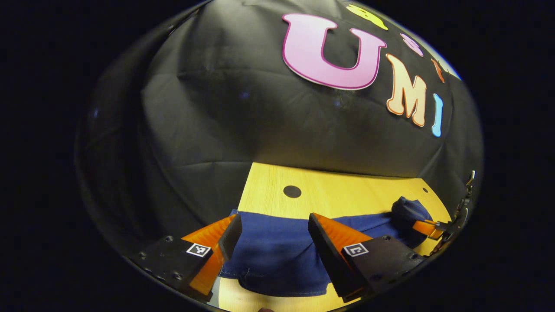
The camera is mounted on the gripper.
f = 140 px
> Find which of the table at 346,195 and the jeans at 272,255 lies farther from the camera.
table
> In this picture, how far from the camera is the spot at 378,196, in centimetres? Just the number.
38.8
> Report the depth value at the spot at 297,131. In centimetres, please. Just the number.
39.4
> Tell me which of the spot at 259,217 and the spot at 209,178 is more distant from the lens.
spot at 209,178
> Check which of the spot at 357,69 and the spot at 197,146 is farther from the camera.
spot at 197,146
> Depth estimate for the spot at 295,144, please. In centimetres, please. Just the number.
42.7
> How far is it from the spot at 378,196 over to the jeans at 272,255, in centimetres? Just the number.
42.3
